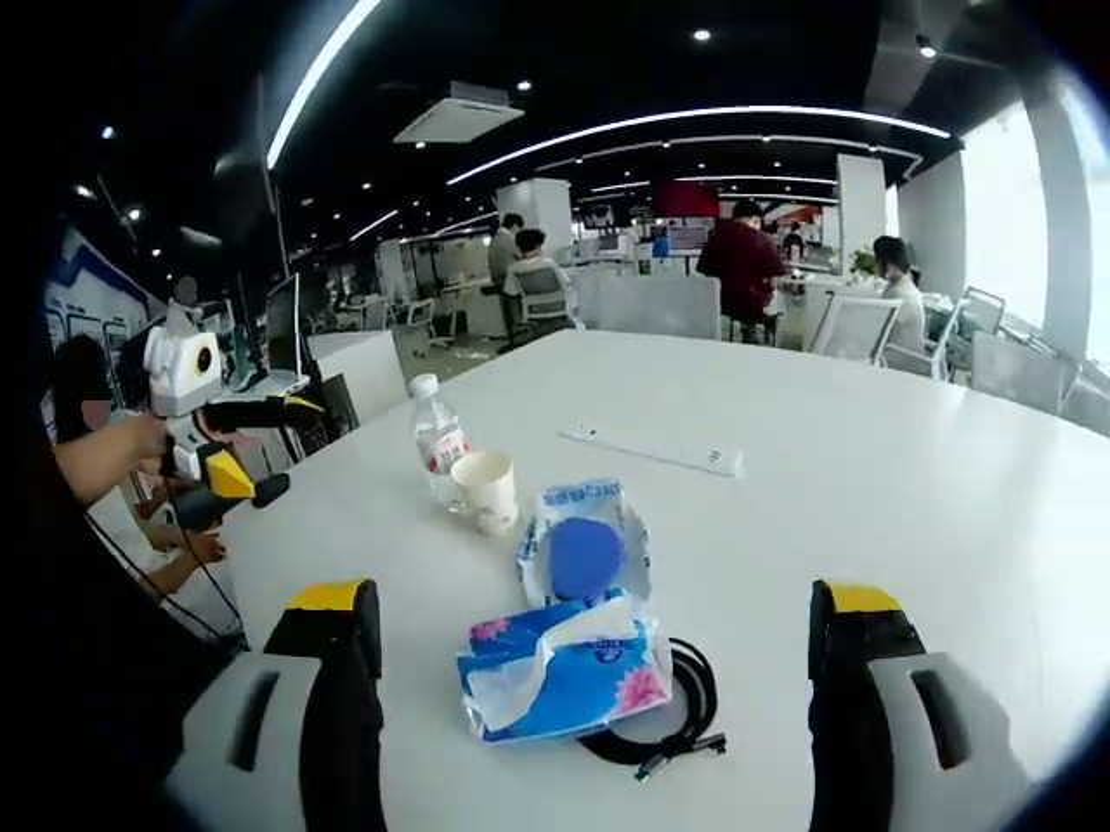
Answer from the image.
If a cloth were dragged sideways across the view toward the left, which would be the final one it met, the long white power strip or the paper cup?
the paper cup
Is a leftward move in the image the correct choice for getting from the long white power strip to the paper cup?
yes
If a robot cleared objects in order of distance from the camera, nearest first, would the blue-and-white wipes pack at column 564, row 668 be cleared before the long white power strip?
yes
